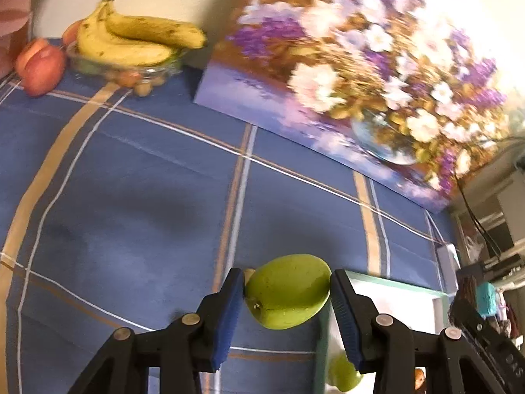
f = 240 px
Q: Moving the flower painting which way, left or right, would make it less off-centre in the picture?
A: left
Q: To centre the flower painting in a zoomed-in view, which direction should the view window pan, left or right?
A: right
Q: If the two objects were slid sideways until they lined up along the camera's line of sight, which would be blocked from view, the green mango or the flower painting?
A: the flower painting
Q: After exchanging the two side halves of this picture, would the left half contain the part of the blue plaid cloth @ (125, 190)?
A: no
Q: If you slide a card upward over the picture from the bottom, which of the flower painting or the green mango disappears sooner?
A: the green mango
